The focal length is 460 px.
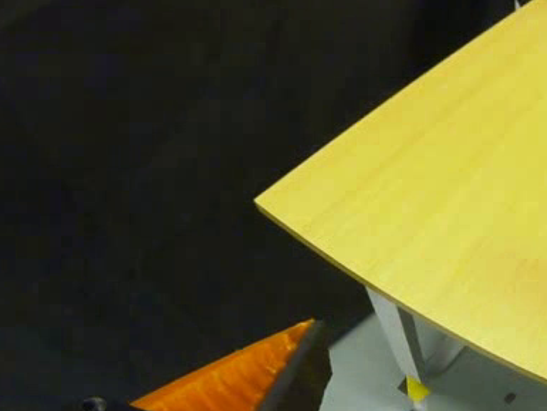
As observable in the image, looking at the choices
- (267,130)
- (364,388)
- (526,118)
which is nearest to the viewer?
(526,118)

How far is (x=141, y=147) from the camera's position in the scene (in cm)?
51.7

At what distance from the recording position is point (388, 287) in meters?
0.32

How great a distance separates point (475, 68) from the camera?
46.2 centimetres

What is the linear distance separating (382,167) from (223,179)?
0.876 ft

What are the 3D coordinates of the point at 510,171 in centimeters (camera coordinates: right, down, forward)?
(20.3, -3.1, 35.1)

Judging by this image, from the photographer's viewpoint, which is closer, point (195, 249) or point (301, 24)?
point (301, 24)

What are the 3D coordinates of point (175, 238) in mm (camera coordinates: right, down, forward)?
(-138, 52, 618)

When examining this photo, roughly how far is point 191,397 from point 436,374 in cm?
91.8

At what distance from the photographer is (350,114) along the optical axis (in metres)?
0.66

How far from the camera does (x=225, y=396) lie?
11.1 cm

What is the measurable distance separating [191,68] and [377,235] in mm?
301

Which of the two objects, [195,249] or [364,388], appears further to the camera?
[364,388]

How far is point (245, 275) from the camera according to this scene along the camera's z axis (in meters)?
0.73

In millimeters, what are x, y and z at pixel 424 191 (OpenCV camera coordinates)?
(126, -13, 366)

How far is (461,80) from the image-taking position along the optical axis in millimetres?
453

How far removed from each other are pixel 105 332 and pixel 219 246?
0.24 meters

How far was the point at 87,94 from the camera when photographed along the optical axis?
0.45m

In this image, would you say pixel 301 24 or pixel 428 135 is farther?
pixel 301 24

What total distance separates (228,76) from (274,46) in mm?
72

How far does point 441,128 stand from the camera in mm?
410

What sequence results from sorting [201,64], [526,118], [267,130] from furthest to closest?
[267,130], [201,64], [526,118]

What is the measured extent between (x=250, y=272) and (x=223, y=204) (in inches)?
6.42
